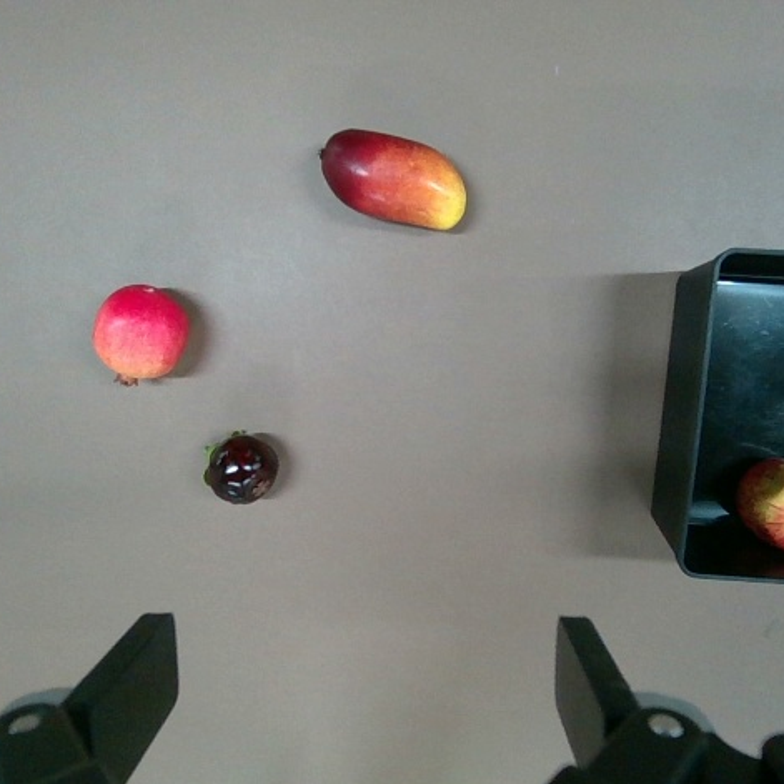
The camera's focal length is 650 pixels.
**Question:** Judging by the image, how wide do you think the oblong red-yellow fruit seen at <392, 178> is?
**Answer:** My estimate is 6.1 centimetres.

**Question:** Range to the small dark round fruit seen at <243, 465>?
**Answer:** That's 54.8 centimetres.

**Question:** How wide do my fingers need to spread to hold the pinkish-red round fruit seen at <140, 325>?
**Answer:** Approximately 7.4 centimetres.

